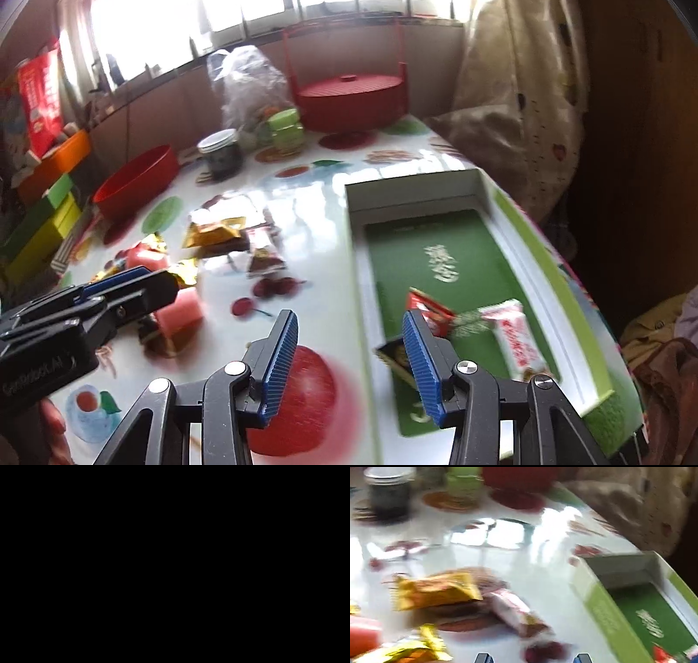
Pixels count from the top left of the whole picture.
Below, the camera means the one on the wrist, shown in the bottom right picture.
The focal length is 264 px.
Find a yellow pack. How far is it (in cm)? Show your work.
Pixel: (436, 590)
Edges: (434, 574), (437, 607)
Span in pixels = √((437 - 434)² + (607 - 574)²) = 33 px
True span ≈ 3.0 cm
Distance = focal length · true span / span in pixels = 264 · 3.0 / 33 = 24.0 cm
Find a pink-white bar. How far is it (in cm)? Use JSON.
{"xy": [520, 613], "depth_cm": 22.9}
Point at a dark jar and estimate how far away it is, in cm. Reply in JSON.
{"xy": [389, 489], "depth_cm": 29.8}
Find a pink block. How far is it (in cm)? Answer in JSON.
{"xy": [355, 635], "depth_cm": 16.1}
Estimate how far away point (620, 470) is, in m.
0.729
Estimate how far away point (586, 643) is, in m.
0.251
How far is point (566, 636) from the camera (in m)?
0.251
